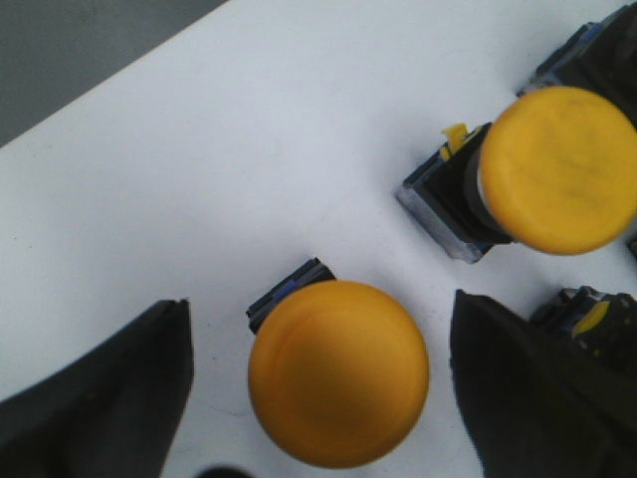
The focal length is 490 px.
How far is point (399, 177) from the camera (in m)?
0.182
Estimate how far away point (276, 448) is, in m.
0.171
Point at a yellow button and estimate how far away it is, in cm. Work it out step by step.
Position in the image: (339, 374)
Edges: (262, 424), (406, 311)
Span in the image = √((406 - 262)² + (424 - 311)²) = 183 px
Actual span ≈ 3.8 cm
Distance from the camera = focal length × actual span / span in the image = 490 × 3.8 / 183 = 10.2 cm
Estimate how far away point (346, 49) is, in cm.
18.3
